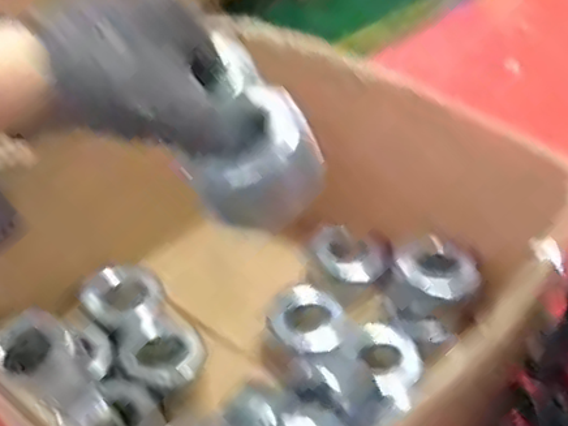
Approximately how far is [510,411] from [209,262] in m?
0.272

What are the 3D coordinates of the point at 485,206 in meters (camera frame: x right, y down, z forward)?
(0.154, -0.004, 0.596)

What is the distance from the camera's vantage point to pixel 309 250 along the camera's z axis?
64.1cm

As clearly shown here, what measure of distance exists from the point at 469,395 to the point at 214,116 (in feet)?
0.948

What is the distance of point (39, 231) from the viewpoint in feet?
1.912

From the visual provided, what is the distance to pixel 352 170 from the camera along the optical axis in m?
0.629

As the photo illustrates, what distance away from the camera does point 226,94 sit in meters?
0.371

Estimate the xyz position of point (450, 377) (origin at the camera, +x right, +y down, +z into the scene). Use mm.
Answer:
(119, 117, 541)

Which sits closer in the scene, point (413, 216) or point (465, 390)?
point (465, 390)

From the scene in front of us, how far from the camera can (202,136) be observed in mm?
373

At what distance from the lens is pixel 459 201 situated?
604 mm

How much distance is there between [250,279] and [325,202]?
0.088m

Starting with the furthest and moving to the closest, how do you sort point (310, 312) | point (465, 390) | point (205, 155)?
point (310, 312) → point (465, 390) → point (205, 155)

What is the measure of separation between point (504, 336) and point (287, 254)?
19.2 centimetres

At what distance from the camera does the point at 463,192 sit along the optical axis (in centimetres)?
60.2

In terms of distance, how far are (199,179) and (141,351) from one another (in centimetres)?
22.7

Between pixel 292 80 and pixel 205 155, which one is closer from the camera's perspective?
pixel 205 155

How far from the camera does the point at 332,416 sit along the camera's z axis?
493mm

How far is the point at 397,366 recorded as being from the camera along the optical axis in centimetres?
54.9

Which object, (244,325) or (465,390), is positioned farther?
(244,325)

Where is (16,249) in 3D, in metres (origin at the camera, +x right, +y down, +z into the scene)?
(-0.197, 0.028, 0.580)

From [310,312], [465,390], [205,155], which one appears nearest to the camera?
[205,155]
